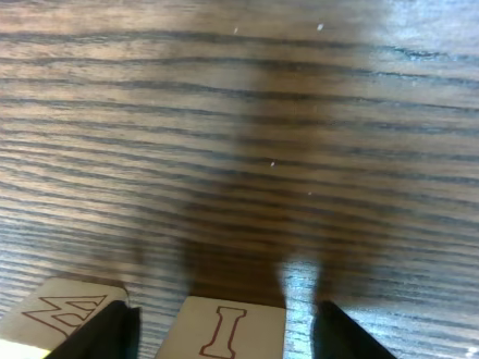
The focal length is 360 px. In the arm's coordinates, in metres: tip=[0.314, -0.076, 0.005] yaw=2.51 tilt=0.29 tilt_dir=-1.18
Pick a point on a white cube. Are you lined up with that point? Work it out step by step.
White cube: pixel (220, 351)
Where the gripper would land: (210, 321)
Error right in the picture: about 0.005 m
Error up in the picture: about -0.001 m
Picture right, in the arm's axes = (cos(yaw), sin(yaw)) = (cos(2.51), sin(2.51)) = (-0.807, 0.590)
Picture up, in the arm's axes = (-sin(yaw), cos(yaw)) = (-0.590, -0.807)
Move = error right * picture right + error up * picture up = 0.005 * (-0.807, 0.590) + (-0.001) * (-0.590, -0.807) = (-0.003, 0.004) m
Goal = tip + move = (0.314, -0.076) + (-0.003, 0.004) = (0.311, -0.072) m
Distance to move = sqrt((-0.003)^2 + 0.004^2) = 0.005 m
Lined up (within 0.02 m)? 0.005 < 0.02, so yes
